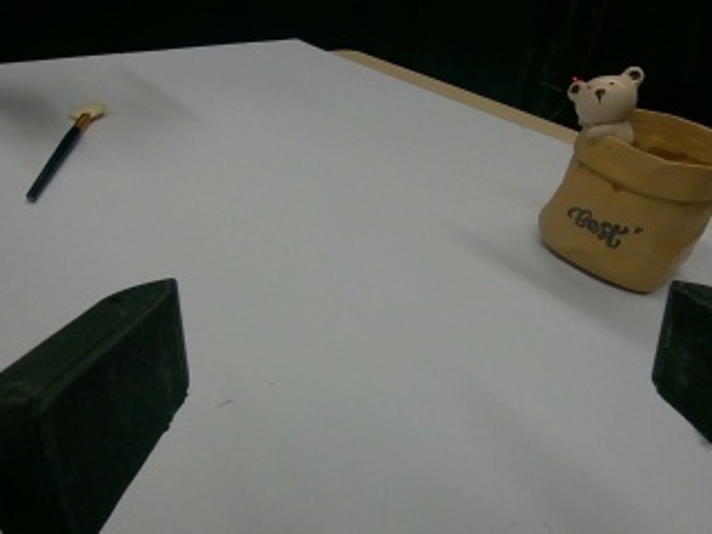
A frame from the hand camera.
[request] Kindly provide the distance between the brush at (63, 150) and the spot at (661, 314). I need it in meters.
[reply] roughly 0.403 m
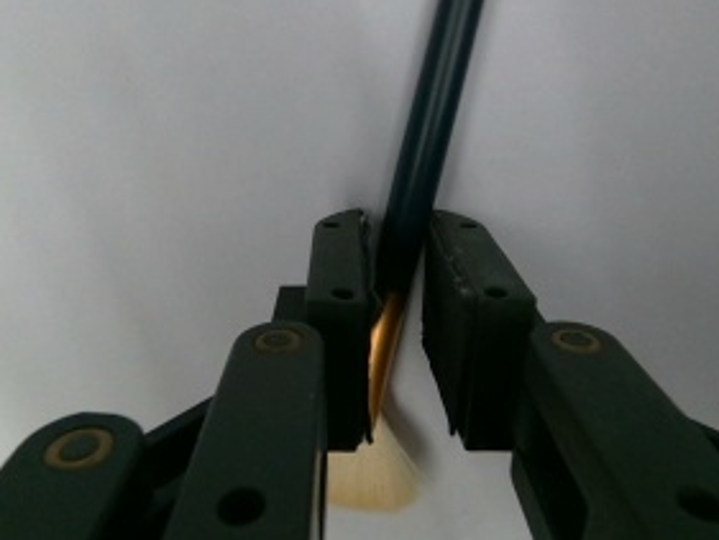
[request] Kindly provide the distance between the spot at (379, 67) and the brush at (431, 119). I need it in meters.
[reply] roughly 0.012 m
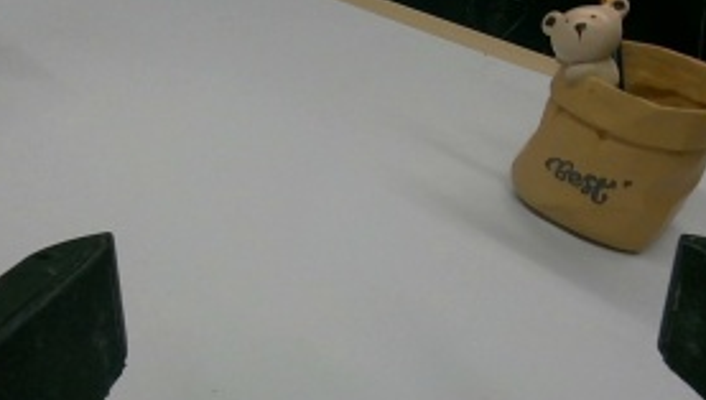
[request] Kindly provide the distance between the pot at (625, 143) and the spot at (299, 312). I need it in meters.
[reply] roughly 0.154 m
